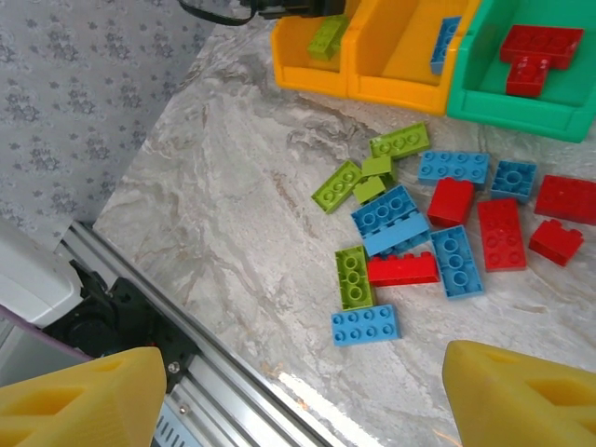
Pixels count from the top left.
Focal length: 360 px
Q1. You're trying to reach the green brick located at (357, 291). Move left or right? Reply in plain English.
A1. Pretty sure it's right.

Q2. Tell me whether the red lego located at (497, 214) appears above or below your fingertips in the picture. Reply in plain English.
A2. The red lego located at (497, 214) appears above the fingertips in the picture.

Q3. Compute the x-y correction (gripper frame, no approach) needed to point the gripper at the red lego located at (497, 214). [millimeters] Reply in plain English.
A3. To center the red lego located at (497, 214) on the tool axis, the gripper moves 180 mm to the right and 60 mm down.

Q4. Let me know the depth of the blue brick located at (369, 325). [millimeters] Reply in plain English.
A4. Looks like 349 mm.

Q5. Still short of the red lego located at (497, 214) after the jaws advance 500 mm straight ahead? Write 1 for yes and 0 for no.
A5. 0

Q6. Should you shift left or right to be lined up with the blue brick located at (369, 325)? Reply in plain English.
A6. Going by the photo, right.

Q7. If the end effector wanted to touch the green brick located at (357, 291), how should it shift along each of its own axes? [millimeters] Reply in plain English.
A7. It's 59 mm to the right, 148 mm down and 236 mm forward.

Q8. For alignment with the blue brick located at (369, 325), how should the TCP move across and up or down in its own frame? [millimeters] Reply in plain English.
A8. To center the blue brick located at (369, 325) on the tool axis, the gripper moves 67 mm to the right and 165 mm down.

